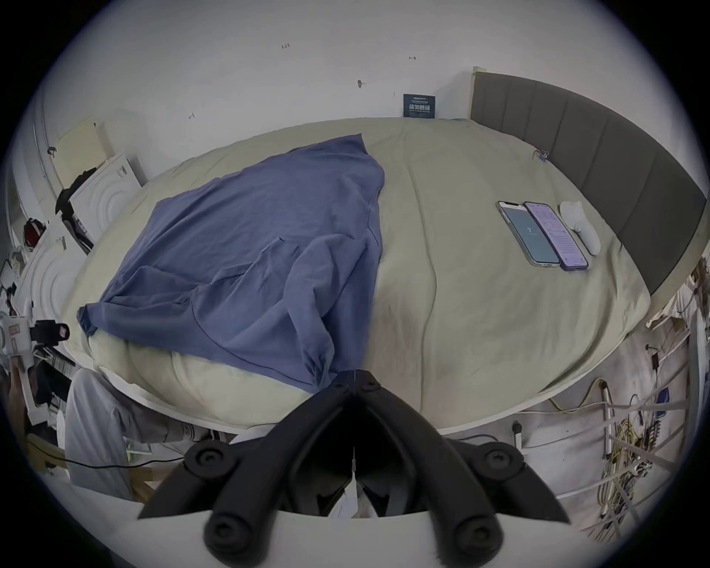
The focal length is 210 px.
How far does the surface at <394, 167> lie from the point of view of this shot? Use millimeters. 380mm
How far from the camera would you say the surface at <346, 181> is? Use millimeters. 330mm
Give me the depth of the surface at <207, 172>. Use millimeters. 531mm
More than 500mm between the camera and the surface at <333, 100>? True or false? true
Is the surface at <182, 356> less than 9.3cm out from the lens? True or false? false
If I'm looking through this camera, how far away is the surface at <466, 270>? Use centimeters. 22.7cm
